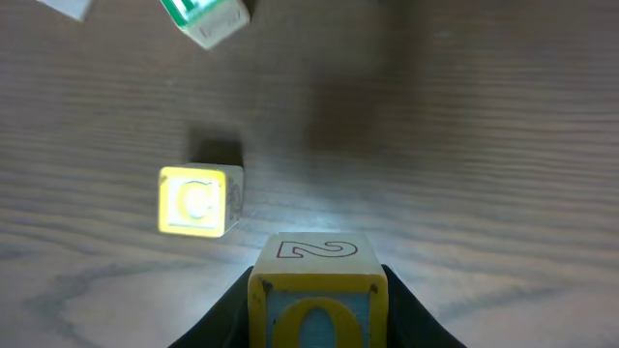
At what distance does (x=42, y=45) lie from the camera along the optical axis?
16.7cm

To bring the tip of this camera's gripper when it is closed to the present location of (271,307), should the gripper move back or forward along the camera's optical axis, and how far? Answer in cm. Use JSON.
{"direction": "back", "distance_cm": 2.4}

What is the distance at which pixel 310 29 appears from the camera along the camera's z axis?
0.160 m

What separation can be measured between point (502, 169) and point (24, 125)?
25.8 cm

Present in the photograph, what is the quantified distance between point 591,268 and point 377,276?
0.164 metres

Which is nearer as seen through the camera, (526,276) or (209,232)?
(209,232)

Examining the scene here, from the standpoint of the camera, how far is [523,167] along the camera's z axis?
16.1 cm

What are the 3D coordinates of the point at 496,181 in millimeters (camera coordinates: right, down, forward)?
(96, 3, 163)

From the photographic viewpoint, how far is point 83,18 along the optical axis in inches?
6.46

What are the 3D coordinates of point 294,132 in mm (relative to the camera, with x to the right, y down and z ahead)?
(-9, -22, 165)

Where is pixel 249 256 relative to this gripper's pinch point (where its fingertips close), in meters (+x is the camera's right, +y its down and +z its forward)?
(-0.034, 0.011, 0.077)

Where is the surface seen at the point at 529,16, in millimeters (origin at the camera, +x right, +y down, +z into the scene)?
(108, -78, 154)

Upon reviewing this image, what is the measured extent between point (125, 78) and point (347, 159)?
0.126 meters

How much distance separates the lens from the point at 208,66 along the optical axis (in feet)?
0.537

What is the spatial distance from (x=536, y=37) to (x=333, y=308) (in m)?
0.168

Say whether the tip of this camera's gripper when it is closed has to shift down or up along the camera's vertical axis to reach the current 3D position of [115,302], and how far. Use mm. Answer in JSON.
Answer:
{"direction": "down", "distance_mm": 40}

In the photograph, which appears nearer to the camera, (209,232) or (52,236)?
(209,232)

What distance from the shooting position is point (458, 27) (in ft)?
0.513

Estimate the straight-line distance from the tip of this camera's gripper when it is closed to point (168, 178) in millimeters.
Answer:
83

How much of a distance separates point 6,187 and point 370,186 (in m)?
0.203

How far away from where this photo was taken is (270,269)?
0.241ft

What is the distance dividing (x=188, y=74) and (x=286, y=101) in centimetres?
5.4

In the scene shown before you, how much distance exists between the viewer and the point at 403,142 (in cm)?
16.3

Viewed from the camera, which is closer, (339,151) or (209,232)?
(209,232)

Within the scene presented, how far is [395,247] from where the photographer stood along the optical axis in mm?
168
